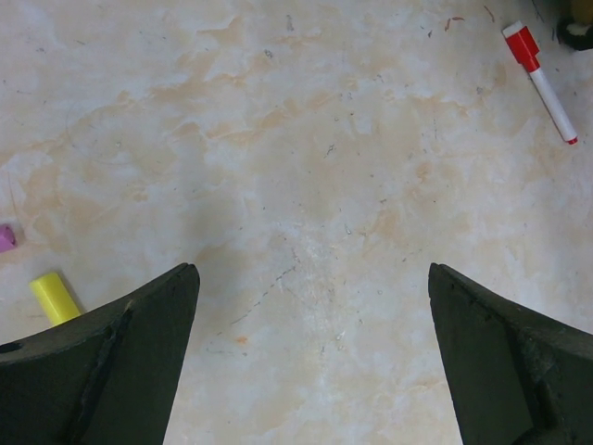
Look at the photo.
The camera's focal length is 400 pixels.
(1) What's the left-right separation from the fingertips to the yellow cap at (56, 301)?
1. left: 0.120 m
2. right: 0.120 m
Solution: 1. left: 0.120 m
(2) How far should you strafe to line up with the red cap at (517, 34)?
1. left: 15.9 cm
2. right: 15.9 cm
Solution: 2. right: 15.9 cm
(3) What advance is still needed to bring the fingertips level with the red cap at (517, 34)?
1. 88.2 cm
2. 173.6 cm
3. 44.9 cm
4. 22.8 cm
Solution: 4. 22.8 cm
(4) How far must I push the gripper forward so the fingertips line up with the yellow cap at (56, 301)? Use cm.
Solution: 1.0 cm
